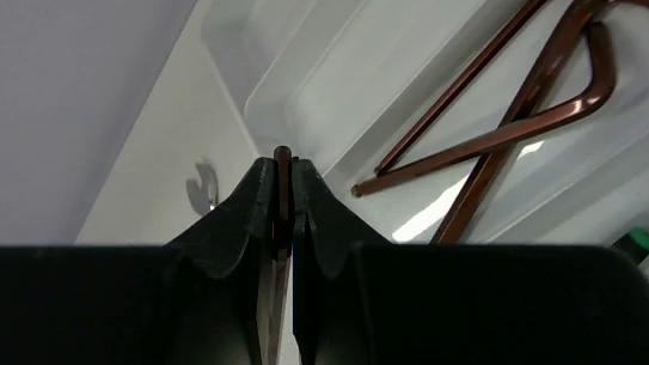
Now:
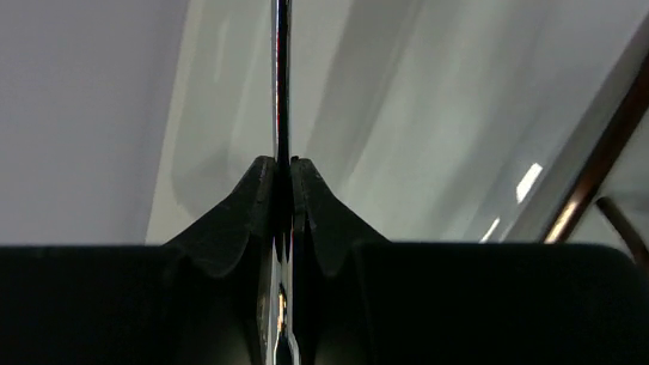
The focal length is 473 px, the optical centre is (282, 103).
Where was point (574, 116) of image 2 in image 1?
[469, 38]
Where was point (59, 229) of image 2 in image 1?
[97, 44]
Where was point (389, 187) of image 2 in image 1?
[351, 63]
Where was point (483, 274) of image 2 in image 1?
on the gripper
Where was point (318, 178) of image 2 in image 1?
on the gripper
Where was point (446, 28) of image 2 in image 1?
out of view
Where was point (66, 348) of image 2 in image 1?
on the gripper
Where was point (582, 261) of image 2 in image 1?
on the gripper
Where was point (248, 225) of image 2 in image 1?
on the gripper
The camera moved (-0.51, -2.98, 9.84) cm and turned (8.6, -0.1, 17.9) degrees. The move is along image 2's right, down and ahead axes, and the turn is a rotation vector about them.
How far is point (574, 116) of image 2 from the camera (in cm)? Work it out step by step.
Match in image 1: (469, 38)
Lens distortion: small
Corrected for the turn = (469, 38) rotated by (-8.6, 0.1, -17.9) degrees = (449, 55)
Shift in x = 449 − 574 = -125 px
Pixels from centre = 449 − 282 = 167 px
Depth = (focal length × move right − pixels from centre × move ahead) ÷ shift = (473 × (-0.51) − 167 × 9.84) ÷ (-125) = (-241.23 − 1643.28) ÷ (-125) = -1884.51 ÷ (-125) = 15.1 cm
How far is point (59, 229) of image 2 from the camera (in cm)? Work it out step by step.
Match in image 1: (97, 44)
Lens distortion: small
Corrected for the turn = (97, 44) rotated by (-8.6, 0.1, -17.9) degrees = (99, 174)
Shift in y = 174 − 229 = -55 px
Pixels from centre = 174 − 103 = 71 px
Depth = (focal length × move down − pixels from centre × move ahead) ÷ shift = (473 × (-2.98) − 71 × 9.84) ÷ (-55) = (-1409.54 − 698.64) ÷ (-55) = -2108.18 ÷ (-55) = 38.3 cm
